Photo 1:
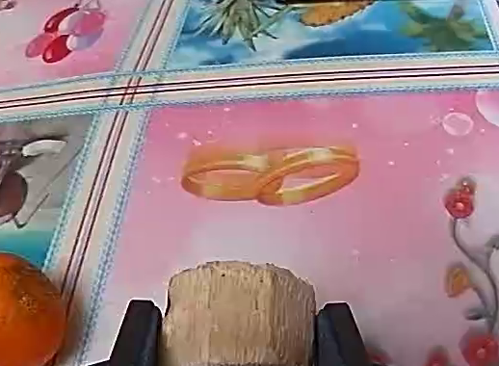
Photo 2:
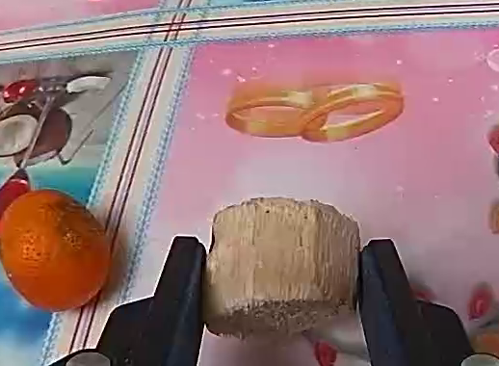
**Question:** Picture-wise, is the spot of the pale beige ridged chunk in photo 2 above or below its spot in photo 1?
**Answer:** Above

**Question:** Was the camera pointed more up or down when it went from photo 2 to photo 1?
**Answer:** Up

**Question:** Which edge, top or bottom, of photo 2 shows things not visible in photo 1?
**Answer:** Bottom

